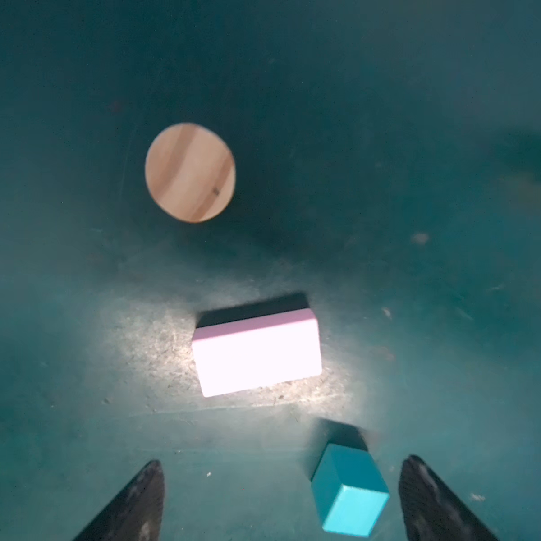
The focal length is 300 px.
What size is the pink block along its longest edge in cm?
Answer: about 5.8cm
What distance separates the teal cube from the camera in cm?
Answer: about 15.9cm
How far away does the pink block sit from the point where this was shot in cm?
Answer: about 14.2cm
